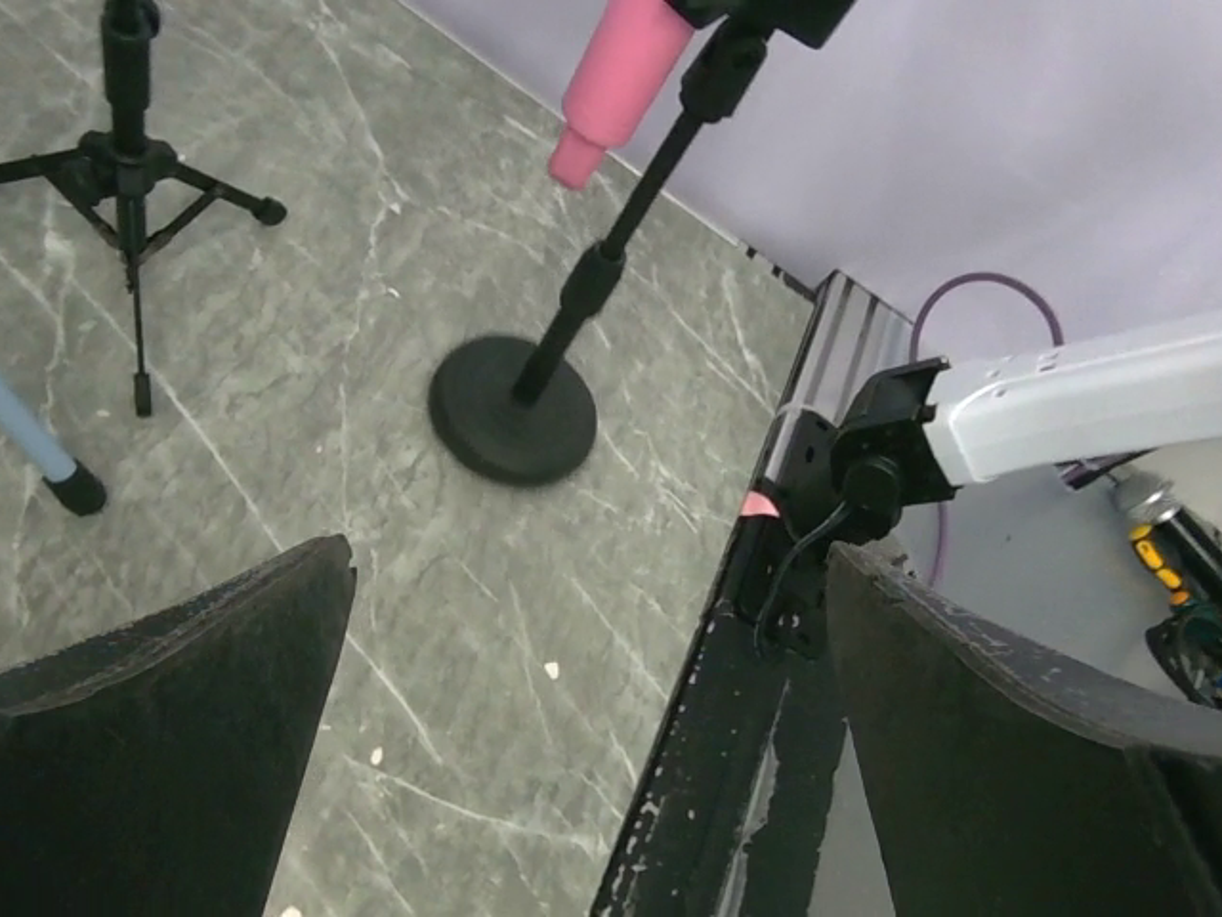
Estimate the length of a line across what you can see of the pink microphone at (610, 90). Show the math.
Actual size ≈ 3.0 cm
Edge pixels: (575, 73), (645, 108)
Apparent size = √((645 - 575)² + (108 - 73)²) = 78 px
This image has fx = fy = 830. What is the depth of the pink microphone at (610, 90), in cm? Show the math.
Depth = focal length × actual size / apparent size = 830 × 3.0 / 78 = 31.9 cm
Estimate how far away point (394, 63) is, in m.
0.644
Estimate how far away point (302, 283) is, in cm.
51.4
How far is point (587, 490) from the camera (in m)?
0.538
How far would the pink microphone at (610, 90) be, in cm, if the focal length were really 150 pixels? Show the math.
Depth = focal length × actual size / apparent size = 150 × 3.0 / 78 = 5.8 cm
